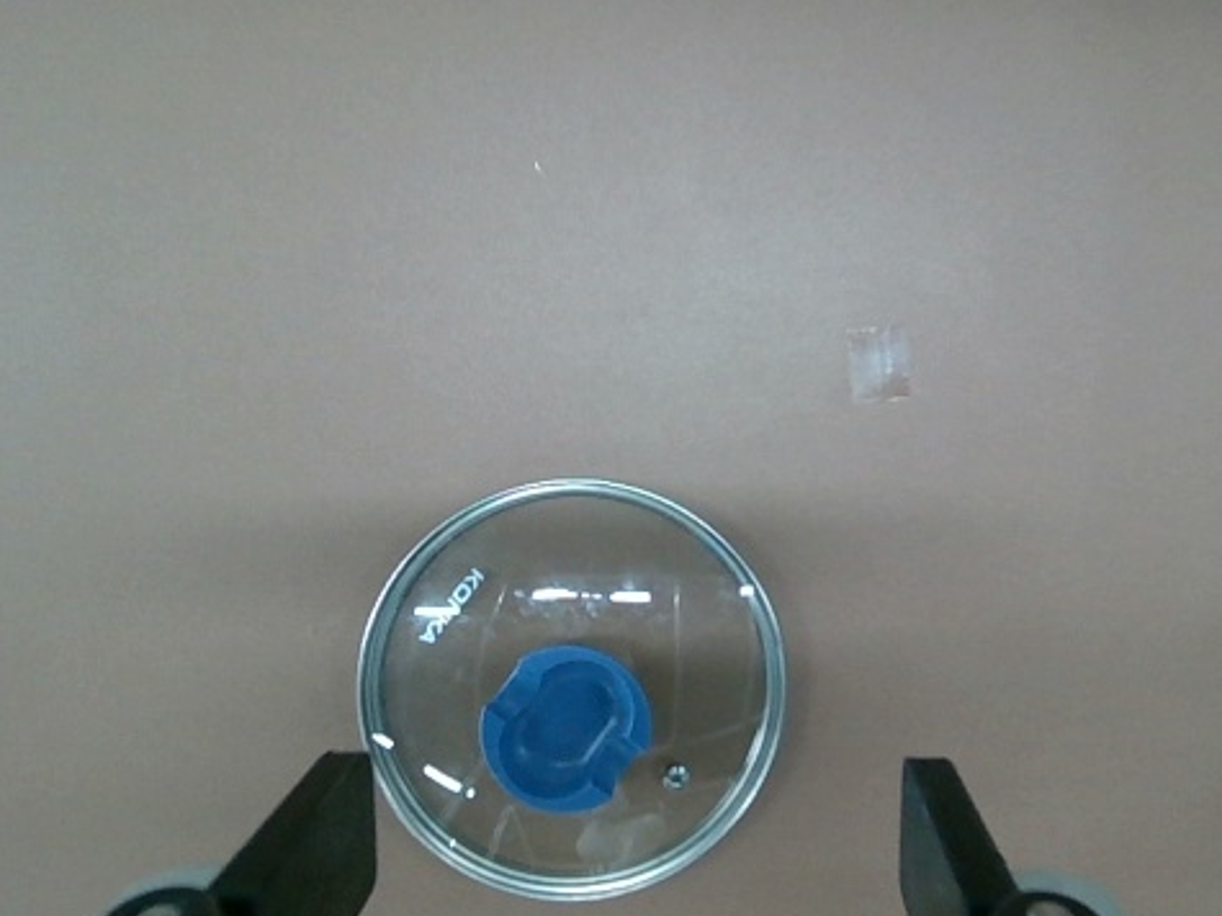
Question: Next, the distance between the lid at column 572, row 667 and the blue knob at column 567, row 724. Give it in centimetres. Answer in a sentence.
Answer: They're about 2.1 cm apart.

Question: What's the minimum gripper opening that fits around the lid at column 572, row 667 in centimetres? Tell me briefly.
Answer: Maybe 17.1 cm.

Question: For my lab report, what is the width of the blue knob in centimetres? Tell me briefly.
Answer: Looks like 5.3 cm.

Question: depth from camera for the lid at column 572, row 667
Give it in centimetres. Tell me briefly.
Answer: 35.7 cm, roughly.

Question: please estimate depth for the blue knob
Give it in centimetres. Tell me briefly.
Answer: Estimated at 35.8 cm.

